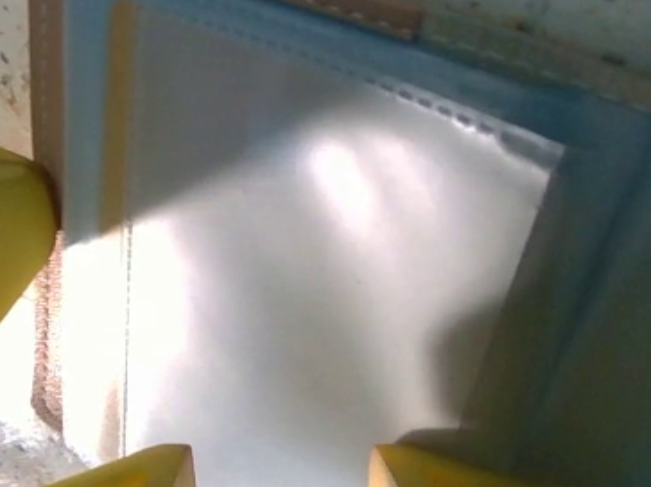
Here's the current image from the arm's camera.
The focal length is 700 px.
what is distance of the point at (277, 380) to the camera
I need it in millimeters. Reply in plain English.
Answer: Looking through the camera, the point at (277, 380) is about 99 mm away.
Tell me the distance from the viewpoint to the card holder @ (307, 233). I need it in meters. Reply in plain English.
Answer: The z-distance from the camera to the card holder @ (307, 233) is 0.086 m.
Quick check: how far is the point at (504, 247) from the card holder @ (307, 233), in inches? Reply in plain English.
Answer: The straight-line distance between the point at (504, 247) and the card holder @ (307, 233) is 1.0 in.
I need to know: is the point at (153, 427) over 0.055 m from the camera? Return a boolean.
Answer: true
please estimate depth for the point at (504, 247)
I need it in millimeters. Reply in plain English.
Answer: Looking through the camera, the point at (504, 247) is about 73 mm away.
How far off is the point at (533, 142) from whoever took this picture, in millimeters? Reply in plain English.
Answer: In this image, the depth of the point at (533, 142) is roughly 68 mm.
